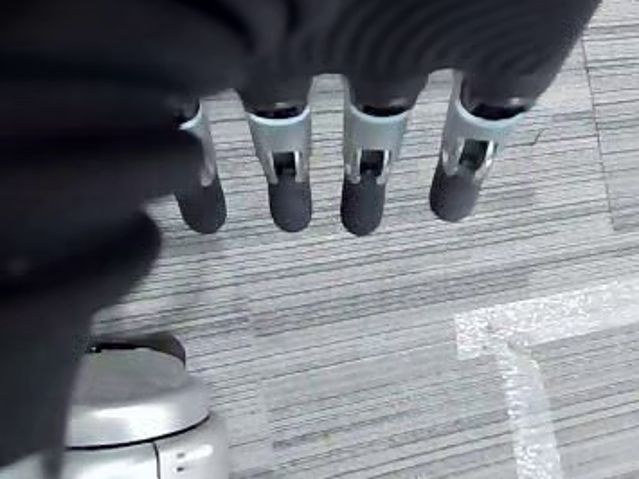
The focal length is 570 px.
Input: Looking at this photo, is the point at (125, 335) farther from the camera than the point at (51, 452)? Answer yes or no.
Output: Yes
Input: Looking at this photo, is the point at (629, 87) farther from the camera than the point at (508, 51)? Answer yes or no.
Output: Yes
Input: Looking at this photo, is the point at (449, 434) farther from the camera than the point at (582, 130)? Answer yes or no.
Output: No
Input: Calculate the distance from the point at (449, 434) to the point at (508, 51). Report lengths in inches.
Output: 23.9
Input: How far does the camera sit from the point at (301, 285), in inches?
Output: 24.0
